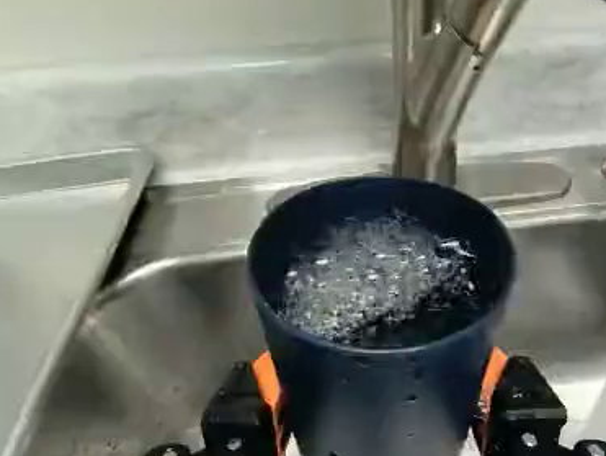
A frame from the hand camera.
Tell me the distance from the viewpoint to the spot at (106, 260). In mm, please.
In this image, the depth of the spot at (106, 260) is roughly 296 mm.
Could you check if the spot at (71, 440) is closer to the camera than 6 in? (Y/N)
N.
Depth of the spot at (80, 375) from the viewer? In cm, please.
The camera sees the spot at (80, 375) at a depth of 28.0 cm.
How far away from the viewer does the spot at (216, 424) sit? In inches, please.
Seen from the camera, the spot at (216, 424) lies at a depth of 4.7 in.
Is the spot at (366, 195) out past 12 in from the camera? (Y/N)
N.
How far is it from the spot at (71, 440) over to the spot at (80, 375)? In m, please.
The spot at (80, 375) lies at a distance from the spot at (71, 440) of about 0.041 m.
